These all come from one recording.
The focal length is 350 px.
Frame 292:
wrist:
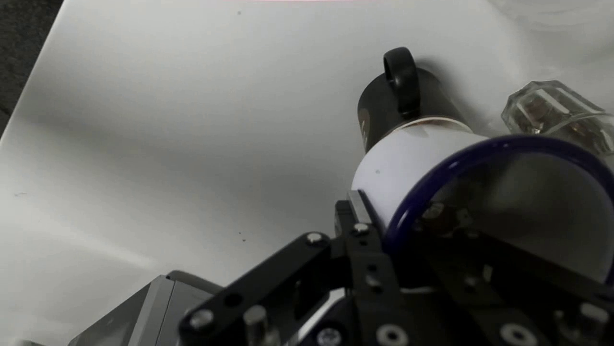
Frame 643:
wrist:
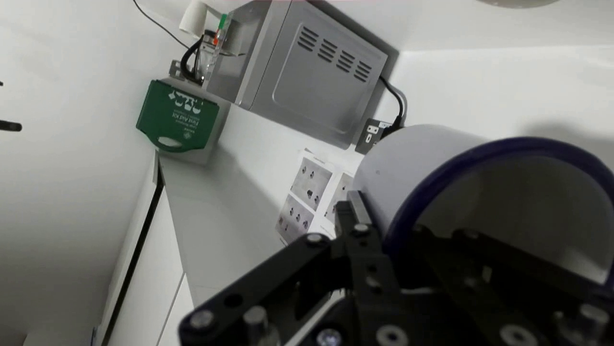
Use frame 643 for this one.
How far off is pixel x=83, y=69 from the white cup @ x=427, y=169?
~56.6in
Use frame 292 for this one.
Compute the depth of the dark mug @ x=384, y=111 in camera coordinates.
~11.3in
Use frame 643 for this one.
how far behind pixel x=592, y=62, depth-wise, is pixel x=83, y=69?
~31.9in
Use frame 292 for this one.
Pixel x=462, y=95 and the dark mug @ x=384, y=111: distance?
~4.3in
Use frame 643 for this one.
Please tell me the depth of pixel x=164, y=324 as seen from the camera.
~27.3in
